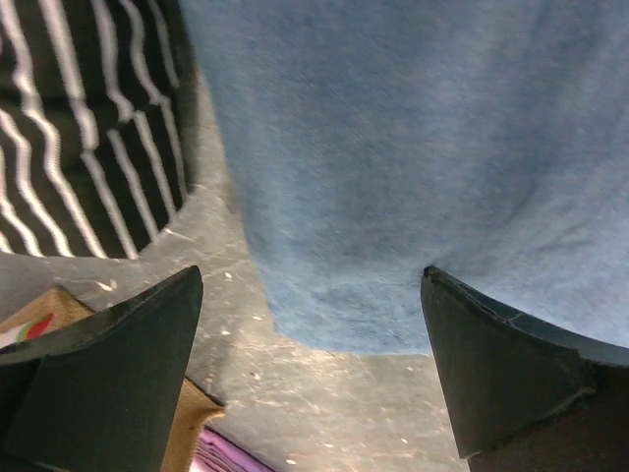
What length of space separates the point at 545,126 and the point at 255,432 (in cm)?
28.3

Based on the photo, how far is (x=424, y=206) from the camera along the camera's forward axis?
14.6 centimetres

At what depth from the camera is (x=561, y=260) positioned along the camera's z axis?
0.500ft

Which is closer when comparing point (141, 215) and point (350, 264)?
point (141, 215)

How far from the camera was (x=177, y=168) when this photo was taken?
0.437 ft

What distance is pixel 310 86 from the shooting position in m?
0.123

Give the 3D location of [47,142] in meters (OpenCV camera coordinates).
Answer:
(-0.066, -0.024, 0.094)

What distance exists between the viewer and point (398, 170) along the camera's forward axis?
0.452 ft

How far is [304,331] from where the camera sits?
8.12 inches

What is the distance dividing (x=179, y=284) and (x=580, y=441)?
0.110 meters

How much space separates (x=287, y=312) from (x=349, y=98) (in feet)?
0.373

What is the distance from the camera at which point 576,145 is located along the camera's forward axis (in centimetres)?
12.3

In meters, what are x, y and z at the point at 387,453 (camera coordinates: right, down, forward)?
(0.056, 0.164, 0.289)

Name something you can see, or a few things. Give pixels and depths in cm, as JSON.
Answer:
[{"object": "blue cloth", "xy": [413, 167], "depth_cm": 13.6}]

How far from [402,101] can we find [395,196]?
0.117 ft

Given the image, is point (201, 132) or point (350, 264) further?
point (350, 264)

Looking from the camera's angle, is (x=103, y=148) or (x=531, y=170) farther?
(x=531, y=170)

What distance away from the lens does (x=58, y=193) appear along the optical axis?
0.350 feet
